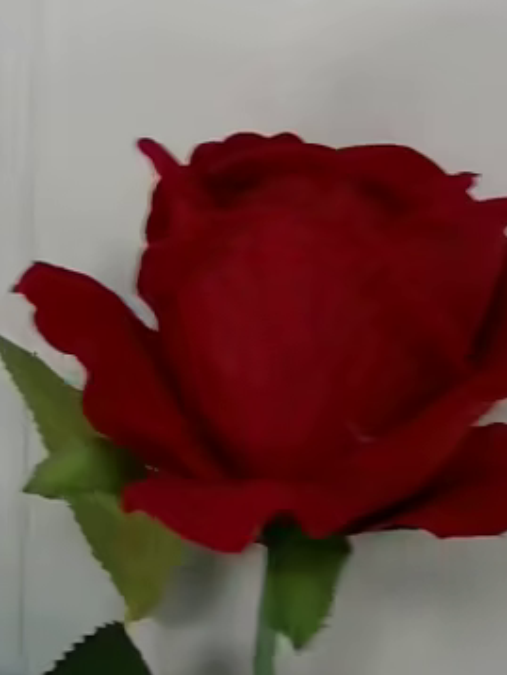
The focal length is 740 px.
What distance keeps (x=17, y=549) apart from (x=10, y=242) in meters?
0.080

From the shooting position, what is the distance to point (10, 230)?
191 millimetres

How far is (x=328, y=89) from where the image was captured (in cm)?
16.7

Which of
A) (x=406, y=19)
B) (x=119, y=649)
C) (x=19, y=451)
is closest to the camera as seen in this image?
(x=119, y=649)

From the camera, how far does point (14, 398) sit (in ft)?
0.624

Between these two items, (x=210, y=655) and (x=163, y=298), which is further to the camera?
(x=210, y=655)

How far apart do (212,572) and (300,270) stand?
10.4 cm

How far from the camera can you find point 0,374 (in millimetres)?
191

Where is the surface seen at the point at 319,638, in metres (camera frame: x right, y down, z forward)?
(0.015, 0.069, 0.165)

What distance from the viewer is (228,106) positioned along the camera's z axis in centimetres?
17.4

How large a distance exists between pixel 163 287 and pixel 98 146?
3.61 inches

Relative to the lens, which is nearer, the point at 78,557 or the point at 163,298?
the point at 163,298

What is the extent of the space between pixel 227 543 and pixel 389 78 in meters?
0.112

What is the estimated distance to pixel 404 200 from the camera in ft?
0.308

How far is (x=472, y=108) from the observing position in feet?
0.519

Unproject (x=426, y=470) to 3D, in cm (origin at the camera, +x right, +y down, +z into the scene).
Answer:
(2.4, 1.8, 10.1)

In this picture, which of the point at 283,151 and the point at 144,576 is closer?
the point at 283,151

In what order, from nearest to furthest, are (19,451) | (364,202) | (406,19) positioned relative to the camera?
(364,202), (406,19), (19,451)

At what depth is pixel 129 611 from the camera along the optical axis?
16.9 cm

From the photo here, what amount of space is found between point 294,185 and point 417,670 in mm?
116

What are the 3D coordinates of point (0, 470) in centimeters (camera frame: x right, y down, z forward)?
(-6.7, 3.5, 19.1)

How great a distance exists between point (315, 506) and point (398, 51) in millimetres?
109

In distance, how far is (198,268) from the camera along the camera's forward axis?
0.325 ft
